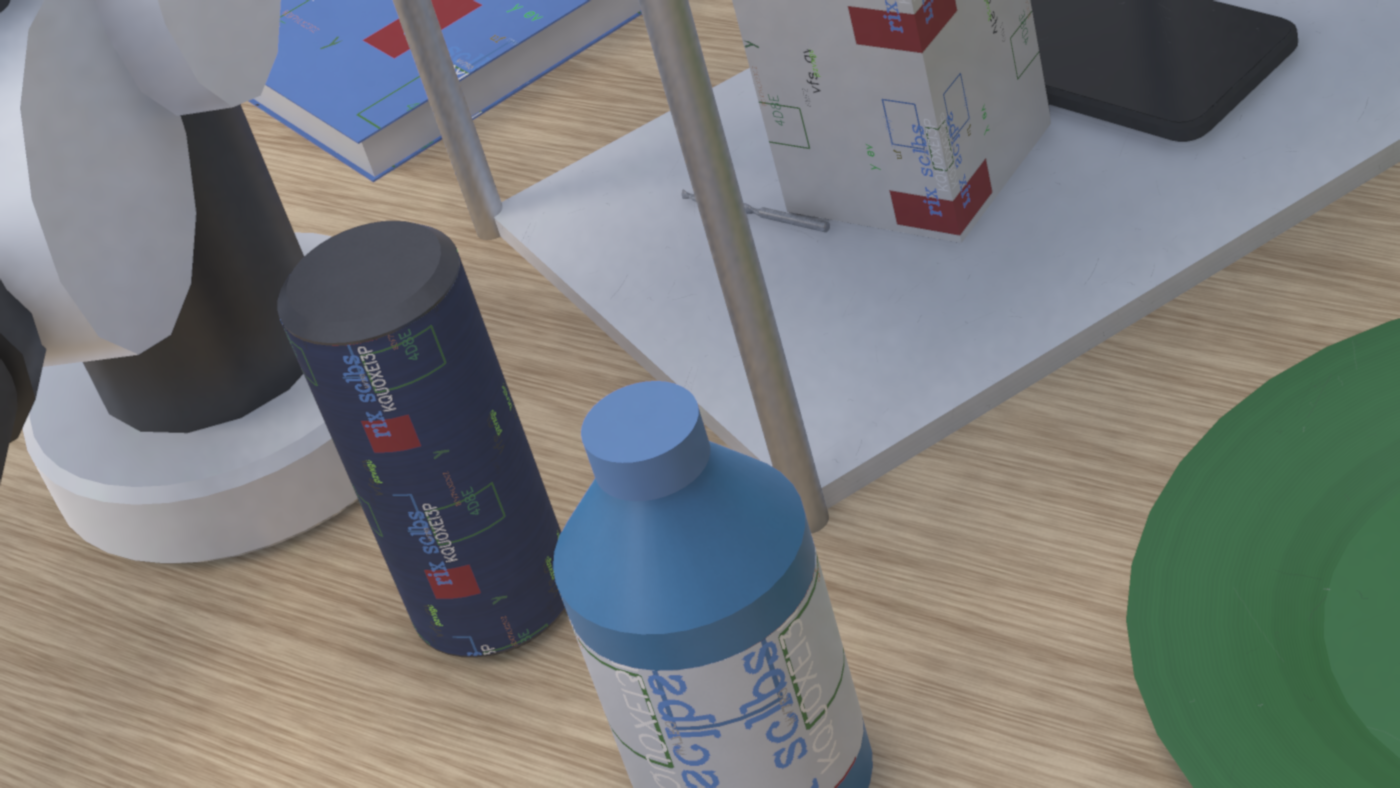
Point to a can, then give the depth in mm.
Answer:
(427, 433), 701 mm

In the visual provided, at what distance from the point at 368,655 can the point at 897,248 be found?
229 millimetres

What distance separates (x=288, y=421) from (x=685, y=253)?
6.14 inches

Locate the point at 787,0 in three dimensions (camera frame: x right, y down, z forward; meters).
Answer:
(0.029, -0.129, 0.815)

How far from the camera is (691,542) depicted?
2.022ft

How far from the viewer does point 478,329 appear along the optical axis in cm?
70.5

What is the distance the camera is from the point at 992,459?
0.777 metres

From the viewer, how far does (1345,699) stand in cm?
66.8

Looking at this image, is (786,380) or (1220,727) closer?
(1220,727)

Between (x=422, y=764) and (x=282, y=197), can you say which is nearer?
(x=422, y=764)

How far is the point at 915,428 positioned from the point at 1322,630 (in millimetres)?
151

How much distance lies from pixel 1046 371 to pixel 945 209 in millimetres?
74

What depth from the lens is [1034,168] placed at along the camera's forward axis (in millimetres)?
871

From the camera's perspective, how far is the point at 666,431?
611 millimetres

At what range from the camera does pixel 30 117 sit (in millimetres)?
656

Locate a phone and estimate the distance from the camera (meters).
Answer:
[1157, 60], 0.889 meters

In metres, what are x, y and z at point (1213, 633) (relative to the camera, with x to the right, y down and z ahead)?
(0.141, 0.066, 0.685)

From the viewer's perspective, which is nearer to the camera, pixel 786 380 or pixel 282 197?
pixel 786 380

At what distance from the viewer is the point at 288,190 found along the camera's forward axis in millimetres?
990
